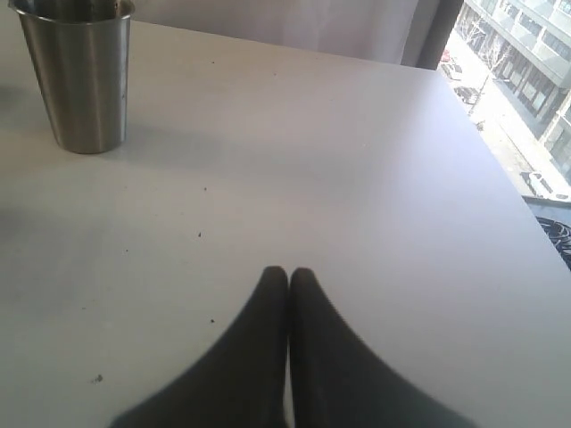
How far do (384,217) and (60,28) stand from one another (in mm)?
292

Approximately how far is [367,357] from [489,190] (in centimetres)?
43.6

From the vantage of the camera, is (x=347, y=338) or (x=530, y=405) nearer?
(x=347, y=338)

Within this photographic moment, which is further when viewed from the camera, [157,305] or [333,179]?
[333,179]

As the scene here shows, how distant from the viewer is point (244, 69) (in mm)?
610

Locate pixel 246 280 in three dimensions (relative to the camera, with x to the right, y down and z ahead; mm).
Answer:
(-27, 61, 313)

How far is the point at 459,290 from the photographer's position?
0.339m

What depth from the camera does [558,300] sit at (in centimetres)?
34.6

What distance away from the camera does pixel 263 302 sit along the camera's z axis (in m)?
0.095

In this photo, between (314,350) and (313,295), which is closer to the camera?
(314,350)

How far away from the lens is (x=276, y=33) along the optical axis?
713 millimetres

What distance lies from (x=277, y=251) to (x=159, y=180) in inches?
5.02

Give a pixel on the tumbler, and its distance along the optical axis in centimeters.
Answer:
[79,77], 33.5 centimeters

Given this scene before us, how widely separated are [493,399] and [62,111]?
372mm

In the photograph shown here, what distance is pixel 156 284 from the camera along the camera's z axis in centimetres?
29.9

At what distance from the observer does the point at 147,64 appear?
574mm

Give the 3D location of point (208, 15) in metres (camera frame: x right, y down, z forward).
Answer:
(-0.120, -0.282, 0.697)

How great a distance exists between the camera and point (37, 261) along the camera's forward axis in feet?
0.979
